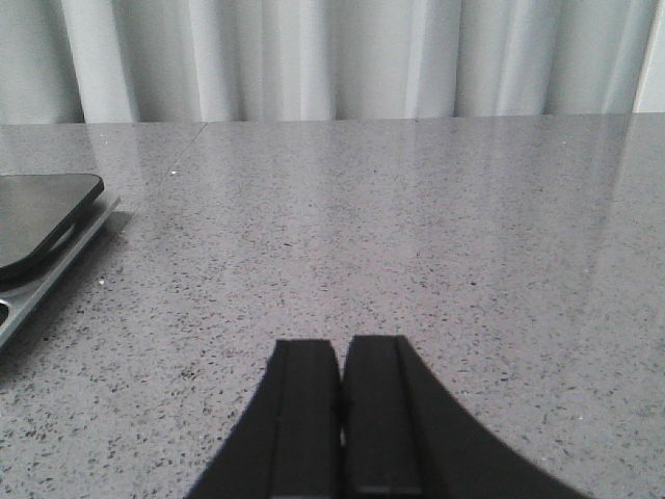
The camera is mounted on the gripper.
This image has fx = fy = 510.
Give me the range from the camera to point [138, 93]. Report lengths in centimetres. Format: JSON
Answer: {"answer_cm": 67.3}
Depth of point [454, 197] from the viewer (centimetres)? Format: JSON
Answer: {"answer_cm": 43.6}
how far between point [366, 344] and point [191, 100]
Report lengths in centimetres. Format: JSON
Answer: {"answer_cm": 64.9}
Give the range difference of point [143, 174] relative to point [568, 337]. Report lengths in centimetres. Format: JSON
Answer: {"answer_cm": 23.3}
